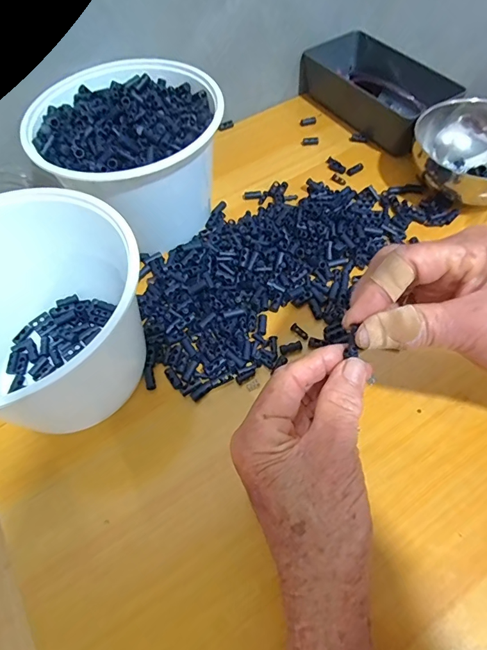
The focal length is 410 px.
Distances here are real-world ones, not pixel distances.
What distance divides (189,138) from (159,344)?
6.86 inches

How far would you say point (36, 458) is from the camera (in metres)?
0.308

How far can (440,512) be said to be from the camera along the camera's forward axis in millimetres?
275

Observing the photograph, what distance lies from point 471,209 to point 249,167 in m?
0.236

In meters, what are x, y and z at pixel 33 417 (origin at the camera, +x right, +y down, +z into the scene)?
(-0.154, 0.068, 0.300)

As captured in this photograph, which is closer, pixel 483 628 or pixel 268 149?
pixel 483 628

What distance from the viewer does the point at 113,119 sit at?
353 millimetres

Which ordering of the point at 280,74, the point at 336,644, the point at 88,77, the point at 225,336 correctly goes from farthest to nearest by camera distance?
1. the point at 280,74
2. the point at 88,77
3. the point at 225,336
4. the point at 336,644

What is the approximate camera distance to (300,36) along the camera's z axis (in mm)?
484

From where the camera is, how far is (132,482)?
298 millimetres

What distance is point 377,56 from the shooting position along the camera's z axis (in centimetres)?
51.1

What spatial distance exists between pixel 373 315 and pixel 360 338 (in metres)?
0.014

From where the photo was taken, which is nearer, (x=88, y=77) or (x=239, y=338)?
(x=239, y=338)

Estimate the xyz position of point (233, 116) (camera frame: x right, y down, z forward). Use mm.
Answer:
(-12, -261, 513)

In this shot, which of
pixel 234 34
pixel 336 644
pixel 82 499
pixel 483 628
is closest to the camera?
pixel 336 644

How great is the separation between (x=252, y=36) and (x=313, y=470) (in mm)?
464

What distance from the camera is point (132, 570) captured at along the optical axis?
0.264 meters

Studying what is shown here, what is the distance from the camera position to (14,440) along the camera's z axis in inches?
12.46

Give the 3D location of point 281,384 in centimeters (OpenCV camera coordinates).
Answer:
(2.1, 3.2, 22.1)

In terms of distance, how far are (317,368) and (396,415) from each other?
0.390 ft

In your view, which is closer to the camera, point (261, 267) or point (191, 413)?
point (191, 413)

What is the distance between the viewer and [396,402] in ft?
1.032

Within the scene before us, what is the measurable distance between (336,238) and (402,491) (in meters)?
0.226
